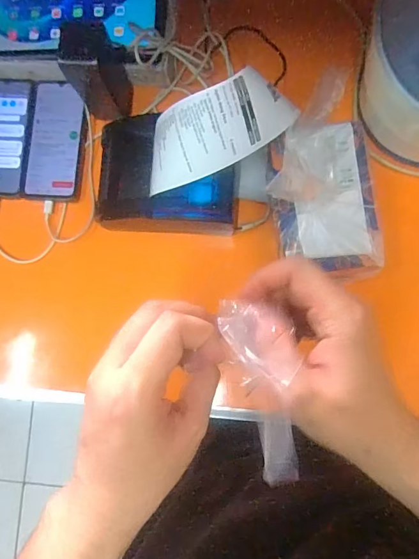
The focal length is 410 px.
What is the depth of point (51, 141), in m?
0.54
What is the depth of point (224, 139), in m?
0.39
